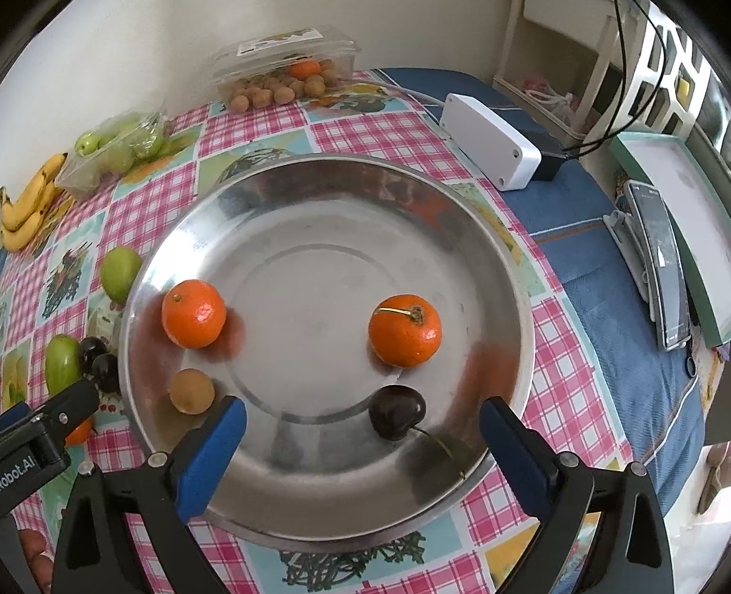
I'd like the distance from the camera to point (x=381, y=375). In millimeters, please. 153
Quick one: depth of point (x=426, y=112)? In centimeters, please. 28.7
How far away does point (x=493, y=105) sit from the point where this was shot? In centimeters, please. 32.7
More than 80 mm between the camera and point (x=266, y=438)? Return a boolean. True
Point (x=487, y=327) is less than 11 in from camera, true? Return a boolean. True
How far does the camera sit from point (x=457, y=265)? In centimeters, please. 17.5
